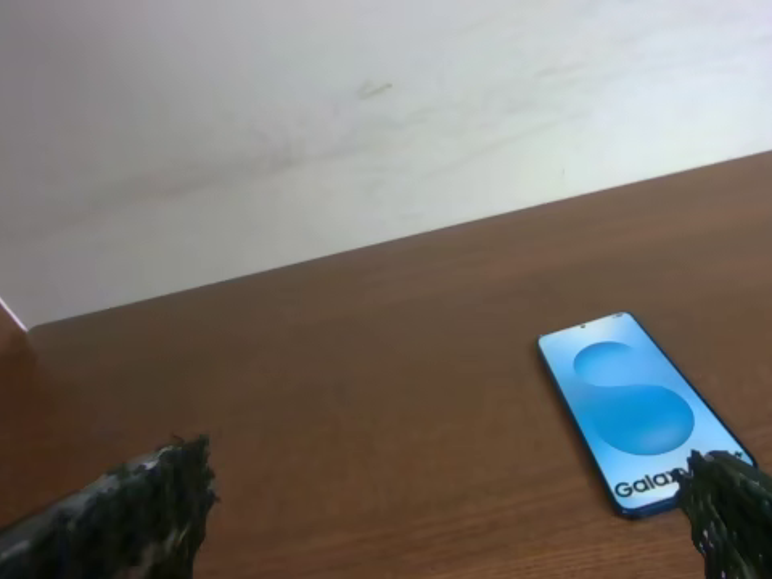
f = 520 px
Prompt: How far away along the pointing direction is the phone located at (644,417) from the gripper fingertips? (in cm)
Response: Something like 17.5 cm.

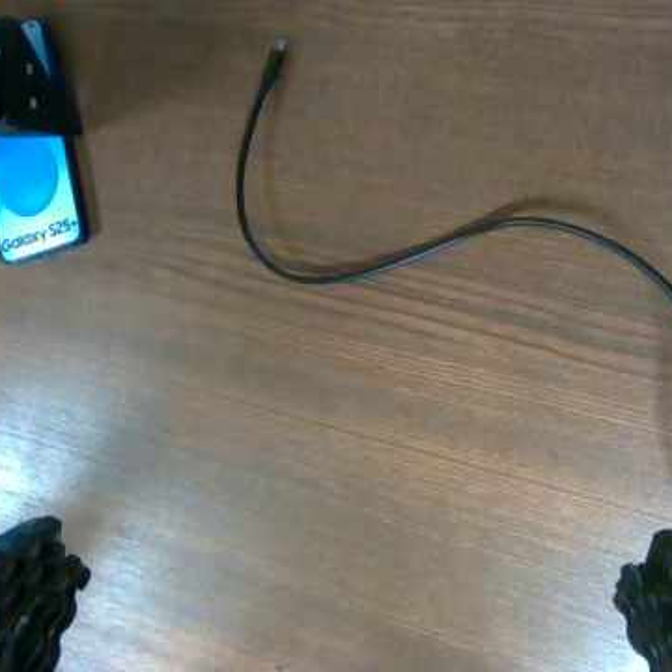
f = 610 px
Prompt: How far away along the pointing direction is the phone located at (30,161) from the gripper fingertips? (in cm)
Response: Something like 34.8 cm.

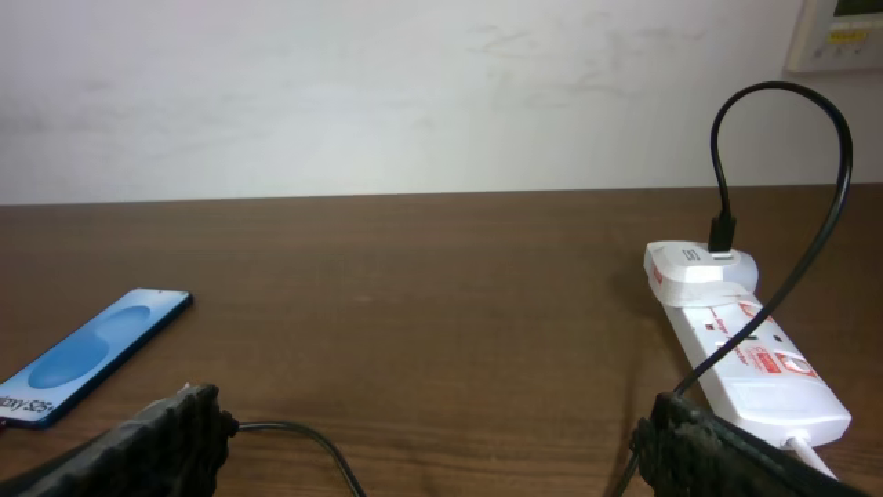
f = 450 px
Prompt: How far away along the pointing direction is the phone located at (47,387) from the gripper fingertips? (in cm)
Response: Something like 19.1 cm.

